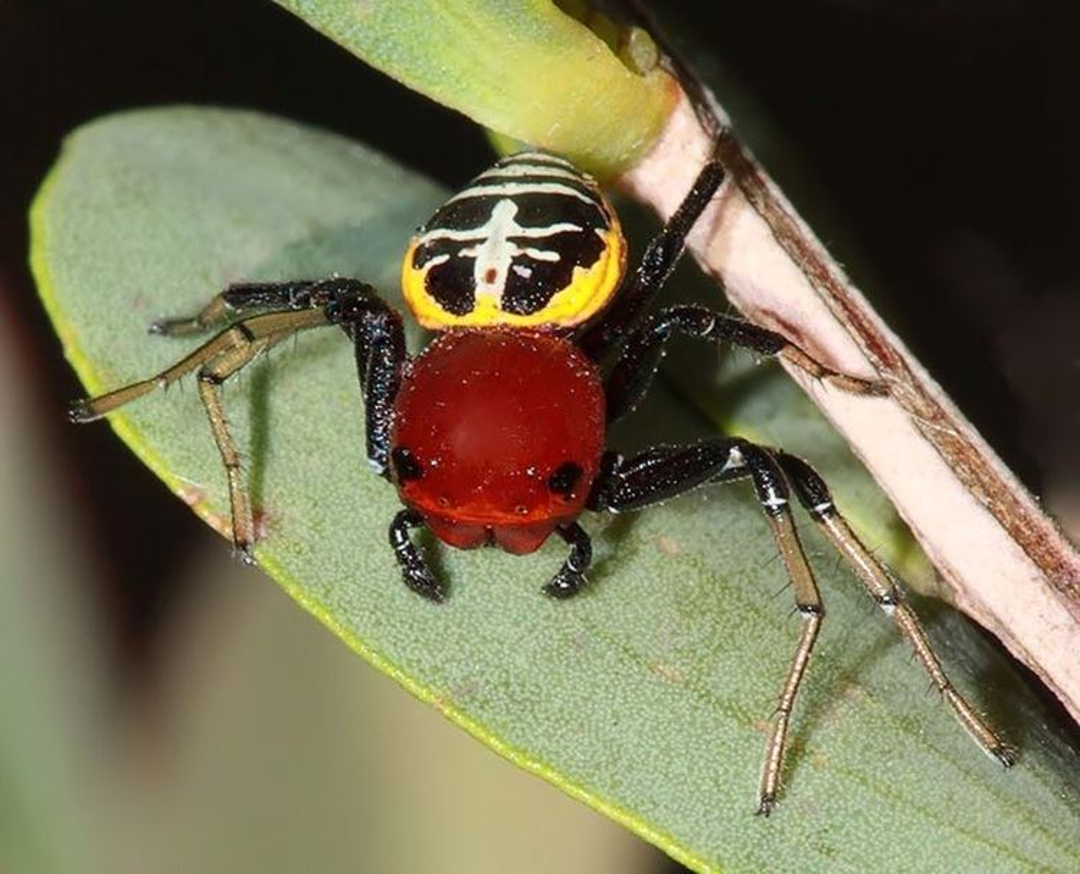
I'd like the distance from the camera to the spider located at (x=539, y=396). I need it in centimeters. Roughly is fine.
Measured from the camera, the spider located at (x=539, y=396) is 4 centimeters away.
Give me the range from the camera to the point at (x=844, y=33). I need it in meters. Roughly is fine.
The range from the camera to the point at (x=844, y=33) is 0.04 meters.
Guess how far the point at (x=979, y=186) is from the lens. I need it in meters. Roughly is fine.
The point at (x=979, y=186) is at a depth of 0.04 meters.
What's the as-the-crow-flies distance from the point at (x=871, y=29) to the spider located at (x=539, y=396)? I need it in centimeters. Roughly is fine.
Measured in 3D, the distance from the point at (x=871, y=29) to the spider located at (x=539, y=396) is 1 centimeter.
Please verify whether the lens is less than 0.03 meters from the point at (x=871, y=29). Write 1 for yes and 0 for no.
0
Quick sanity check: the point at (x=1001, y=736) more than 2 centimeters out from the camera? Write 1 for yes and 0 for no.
1
